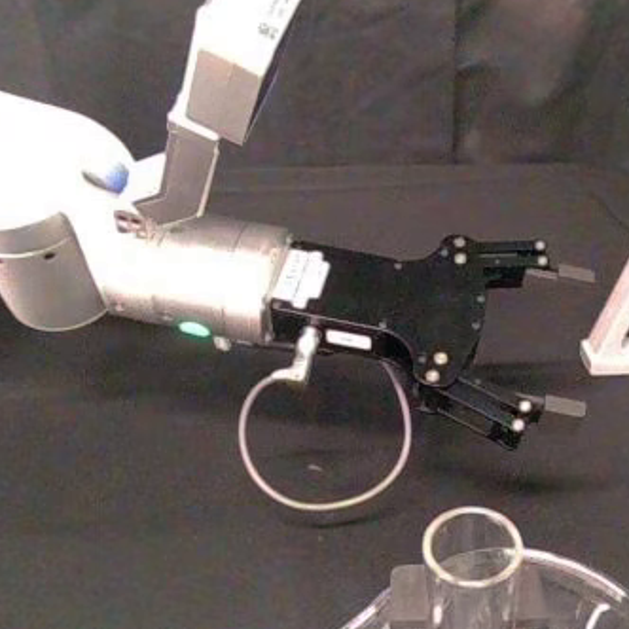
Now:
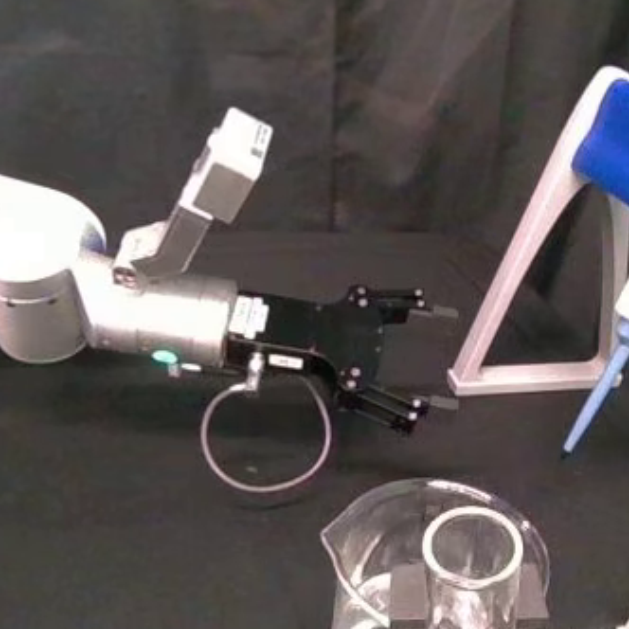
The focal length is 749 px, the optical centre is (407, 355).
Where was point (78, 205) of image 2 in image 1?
[99, 129]
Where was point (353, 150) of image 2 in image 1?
[481, 61]
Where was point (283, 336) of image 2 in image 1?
[345, 305]
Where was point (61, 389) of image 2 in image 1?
[112, 353]
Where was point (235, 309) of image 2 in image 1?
[285, 267]
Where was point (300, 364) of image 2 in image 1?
[368, 344]
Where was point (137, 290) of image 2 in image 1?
[151, 241]
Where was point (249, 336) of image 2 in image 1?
[298, 304]
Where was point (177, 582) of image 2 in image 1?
[198, 623]
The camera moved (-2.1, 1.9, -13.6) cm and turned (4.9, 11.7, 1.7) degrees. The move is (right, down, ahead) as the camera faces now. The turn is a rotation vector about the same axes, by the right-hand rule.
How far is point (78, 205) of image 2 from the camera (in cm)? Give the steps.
In image 1: (99, 129)
Lens distortion: small
With the camera's turn undone = (99, 129) rotated by (-4.9, -11.7, -1.7) degrees = (-96, 188)
Disparity in x = -96 − 78 = -174 px
Pixels from centre = -96 − 407 = -503 px
Depth = (focal length × move right − pixels from centre × move ahead) ÷ disparity = (749 × (-2.1) − (-503) × (-13.6)) ÷ (-174) = (-1572.9 − 6840.8) ÷ (-174) = -8413.7 ÷ (-174) = 48.4 cm
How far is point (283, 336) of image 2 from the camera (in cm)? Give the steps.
In image 1: (345, 305)
Lens distortion: small
With the camera's turn undone = (345, 305) rotated by (-4.9, -11.7, -1.7) degrees = (186, 373)
Disparity in x = 186 − 283 = -97 px
Pixels from centre = 186 − 407 = -221 px
Depth = (focal length × move right − pixels from centre × move ahead) ÷ disparity = (749 × (-2.1) − (-221) × (-13.6)) ÷ (-97) = (-1572.9 − 3005.6) ÷ (-97) = -4578.5 ÷ (-97) = 47.2 cm
